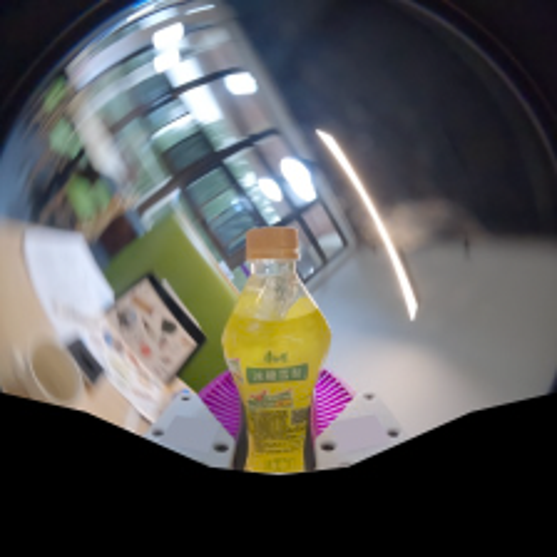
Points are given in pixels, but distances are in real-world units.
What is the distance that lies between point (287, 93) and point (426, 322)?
2.713 meters

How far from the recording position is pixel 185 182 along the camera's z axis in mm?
2208

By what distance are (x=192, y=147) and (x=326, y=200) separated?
1821 mm

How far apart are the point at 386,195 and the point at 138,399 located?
7.751 ft

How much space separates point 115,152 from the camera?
1.730 metres

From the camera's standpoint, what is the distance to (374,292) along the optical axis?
5.975 feet

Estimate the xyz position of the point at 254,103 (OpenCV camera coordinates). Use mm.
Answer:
(-344, -2395, 2243)

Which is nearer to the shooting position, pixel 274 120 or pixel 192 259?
pixel 192 259

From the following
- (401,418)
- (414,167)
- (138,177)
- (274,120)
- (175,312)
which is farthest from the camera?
(274,120)

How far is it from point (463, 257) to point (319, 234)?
1900 mm

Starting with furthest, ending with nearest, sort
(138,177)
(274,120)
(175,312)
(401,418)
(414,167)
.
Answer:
(274,120) → (138,177) → (414,167) → (401,418) → (175,312)

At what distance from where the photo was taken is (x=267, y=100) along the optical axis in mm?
2110

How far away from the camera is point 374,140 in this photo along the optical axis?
1.588 metres

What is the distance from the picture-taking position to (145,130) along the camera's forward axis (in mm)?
1830

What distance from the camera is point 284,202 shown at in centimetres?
265.9

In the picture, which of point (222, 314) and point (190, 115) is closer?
point (222, 314)

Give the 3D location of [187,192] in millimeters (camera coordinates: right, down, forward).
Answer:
(-1079, -990, 2246)

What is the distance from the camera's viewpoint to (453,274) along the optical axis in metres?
1.269

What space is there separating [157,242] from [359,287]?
1.784 metres

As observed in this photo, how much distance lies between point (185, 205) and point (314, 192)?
1.663 meters

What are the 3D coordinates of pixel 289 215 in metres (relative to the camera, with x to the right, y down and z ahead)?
(0.123, -0.785, 2.668)

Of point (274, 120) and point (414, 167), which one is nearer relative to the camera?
point (414, 167)

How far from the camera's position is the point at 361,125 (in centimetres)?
156.3
